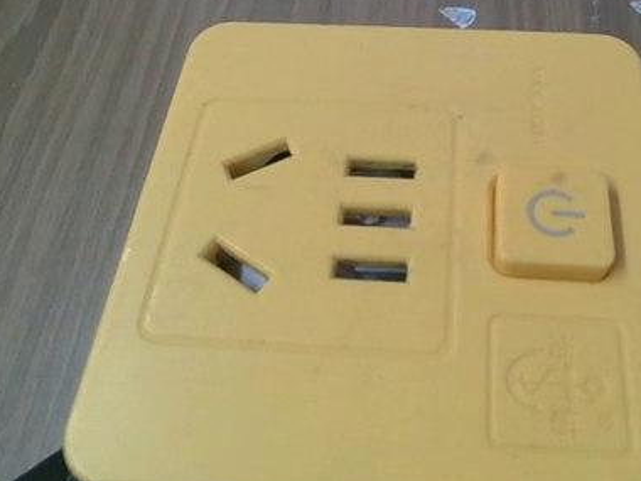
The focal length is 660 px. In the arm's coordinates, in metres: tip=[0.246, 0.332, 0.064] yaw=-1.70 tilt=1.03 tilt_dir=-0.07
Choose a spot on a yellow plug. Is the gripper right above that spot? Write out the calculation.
Yellow plug: pixel (392, 321)
Where the gripper would land: (404, 433)
Error right in the image ≈ 0.003 m
Error up in the image ≈ 0.002 m
Image right, in the arm's axes = (cos(yaw), sin(yaw)) = (cos(-1.70), sin(-1.70)) = (-0.129, -0.992)
Image up, in the arm's axes = (-sin(yaw), cos(yaw)) = (0.992, -0.129)
Move = error right × image right + error up × image up = 0.003 × (-0.129, -0.992) + 0.002 × (0.992, -0.129) = (0.002, -0.003) m
Target = tip + move = (0.246, 0.332) + (0.002, -0.003) = (0.248, 0.329) m
Length of the move = √(0.002² + (-0.003)²) = 0.004 m
Lined up (within 0.02 m)? 0.004 < 0.02, so yes
